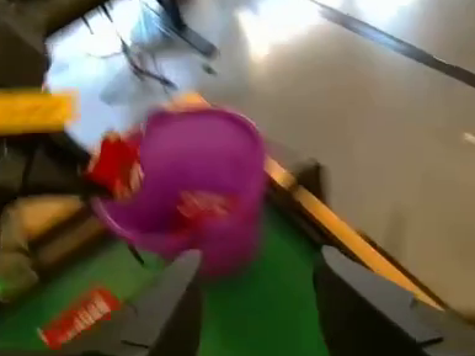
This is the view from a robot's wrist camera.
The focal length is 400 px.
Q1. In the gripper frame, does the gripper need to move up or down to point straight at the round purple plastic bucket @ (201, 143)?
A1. down

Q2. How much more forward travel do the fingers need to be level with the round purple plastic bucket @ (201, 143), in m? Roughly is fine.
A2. 0.34

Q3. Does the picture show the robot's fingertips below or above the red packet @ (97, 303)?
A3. above

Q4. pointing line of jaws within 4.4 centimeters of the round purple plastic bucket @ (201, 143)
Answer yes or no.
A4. no

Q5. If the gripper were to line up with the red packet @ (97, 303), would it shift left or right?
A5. left

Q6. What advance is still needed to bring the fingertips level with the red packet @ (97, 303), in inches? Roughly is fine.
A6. 11

